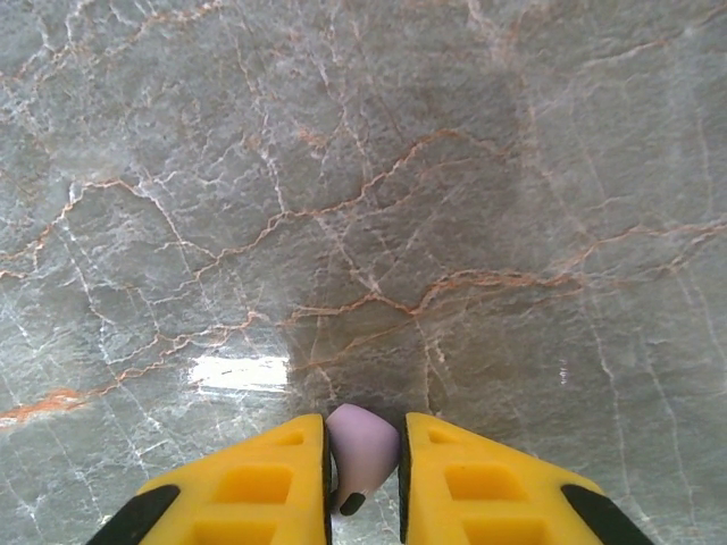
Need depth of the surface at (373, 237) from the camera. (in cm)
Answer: Close to 8.4 centimeters.
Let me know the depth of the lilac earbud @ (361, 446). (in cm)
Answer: About 8.7 centimeters from the camera.
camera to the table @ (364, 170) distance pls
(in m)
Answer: Approximately 0.081 meters.
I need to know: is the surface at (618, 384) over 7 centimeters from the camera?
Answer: yes
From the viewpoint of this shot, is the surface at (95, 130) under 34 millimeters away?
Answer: no
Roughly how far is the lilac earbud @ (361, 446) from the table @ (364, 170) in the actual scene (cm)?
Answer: 5.3 centimeters or so.
